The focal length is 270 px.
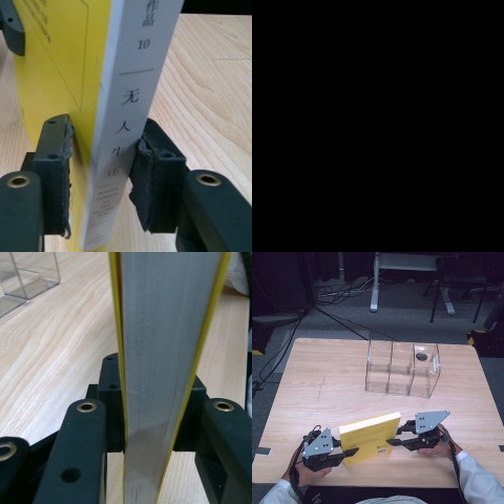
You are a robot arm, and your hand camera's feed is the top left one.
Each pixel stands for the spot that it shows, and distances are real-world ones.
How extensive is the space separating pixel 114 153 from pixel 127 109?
0.017m

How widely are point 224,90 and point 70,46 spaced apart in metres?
0.271

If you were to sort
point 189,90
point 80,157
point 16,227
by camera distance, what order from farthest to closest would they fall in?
point 189,90, point 80,157, point 16,227

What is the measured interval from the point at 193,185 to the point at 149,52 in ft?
0.113

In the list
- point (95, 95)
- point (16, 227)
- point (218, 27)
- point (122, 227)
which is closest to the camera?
point (16, 227)

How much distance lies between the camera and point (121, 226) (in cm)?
18.4

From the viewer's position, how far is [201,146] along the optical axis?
252mm

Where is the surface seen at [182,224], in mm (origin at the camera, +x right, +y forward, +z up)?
(15, 78, -26)

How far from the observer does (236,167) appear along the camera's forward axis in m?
0.241

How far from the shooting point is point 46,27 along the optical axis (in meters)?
0.098

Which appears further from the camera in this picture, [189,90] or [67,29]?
[189,90]

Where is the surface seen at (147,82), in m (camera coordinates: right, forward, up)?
(0.005, 0.074, 0.011)

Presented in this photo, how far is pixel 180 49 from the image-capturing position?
1.254 ft

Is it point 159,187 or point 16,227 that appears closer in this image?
point 16,227

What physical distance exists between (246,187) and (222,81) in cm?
14.8

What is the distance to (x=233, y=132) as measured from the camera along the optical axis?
27.3cm

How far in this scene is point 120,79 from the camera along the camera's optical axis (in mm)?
69

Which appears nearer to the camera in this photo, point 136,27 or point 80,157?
point 136,27

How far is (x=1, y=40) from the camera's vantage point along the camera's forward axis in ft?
1.087

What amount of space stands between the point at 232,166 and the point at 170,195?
17.6cm

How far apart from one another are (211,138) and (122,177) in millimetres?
182

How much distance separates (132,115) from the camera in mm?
80

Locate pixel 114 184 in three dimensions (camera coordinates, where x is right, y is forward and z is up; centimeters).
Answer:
(-0.4, 9.6, -2.0)
